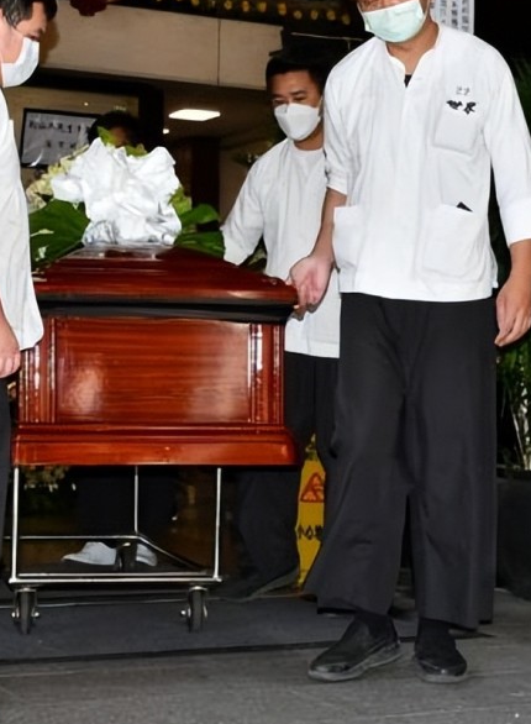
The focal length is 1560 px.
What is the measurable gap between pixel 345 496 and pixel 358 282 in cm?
59

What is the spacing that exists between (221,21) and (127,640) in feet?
19.3

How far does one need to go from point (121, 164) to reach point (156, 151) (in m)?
0.13

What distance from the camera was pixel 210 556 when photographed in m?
6.76

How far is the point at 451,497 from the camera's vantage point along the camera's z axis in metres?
4.28

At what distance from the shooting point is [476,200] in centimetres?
435

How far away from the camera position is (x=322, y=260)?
4553mm

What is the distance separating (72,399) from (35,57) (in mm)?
994

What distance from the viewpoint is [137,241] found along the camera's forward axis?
466cm

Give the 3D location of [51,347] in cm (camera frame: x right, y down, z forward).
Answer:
(-60, -4, 435)

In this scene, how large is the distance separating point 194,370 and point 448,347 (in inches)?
28.3

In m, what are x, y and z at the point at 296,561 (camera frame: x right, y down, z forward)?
(0.11, 0.72, 5.64)

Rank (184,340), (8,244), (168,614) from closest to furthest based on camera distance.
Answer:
(8,244) → (184,340) → (168,614)

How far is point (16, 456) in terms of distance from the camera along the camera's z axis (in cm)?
429

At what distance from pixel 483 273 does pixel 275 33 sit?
596 centimetres

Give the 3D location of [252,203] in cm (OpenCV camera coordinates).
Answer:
(-5, -58, 570)

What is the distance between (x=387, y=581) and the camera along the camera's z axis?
4.30 metres

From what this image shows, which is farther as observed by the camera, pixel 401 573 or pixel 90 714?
pixel 401 573

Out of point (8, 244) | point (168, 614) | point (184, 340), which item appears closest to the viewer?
point (8, 244)

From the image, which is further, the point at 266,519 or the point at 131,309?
the point at 266,519

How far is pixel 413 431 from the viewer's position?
14.2 ft

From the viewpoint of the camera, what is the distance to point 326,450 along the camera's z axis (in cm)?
535
